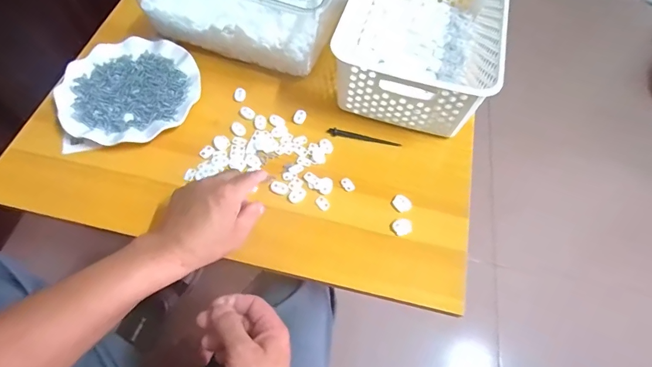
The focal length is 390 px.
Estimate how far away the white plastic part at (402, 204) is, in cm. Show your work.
Edges: (394, 196), (408, 210)
Actual size ≈ 2.6 cm
Size in the image = √((408 - 394)² + (210 - 196)²) = 20 px
Depth = focal length × actual size / size in the image = 390 × 2.6 / 20 = 50.7 cm
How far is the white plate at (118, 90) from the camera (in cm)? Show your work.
Edges: (52, 90), (201, 90)
Actual size ≈ 20.7 cm
Size in the image = 201 - 52 = 149 px
Depth = focal length × actual size / size in the image = 390 × 20.7 / 149 = 54.2 cm
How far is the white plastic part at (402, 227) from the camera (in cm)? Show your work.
Edges: (390, 227), (412, 227)
Actual size ≈ 2.7 cm
Size in the image = 412 - 390 = 22 px
Depth = focal length × actual size / size in the image = 390 × 2.7 / 22 = 47.9 cm
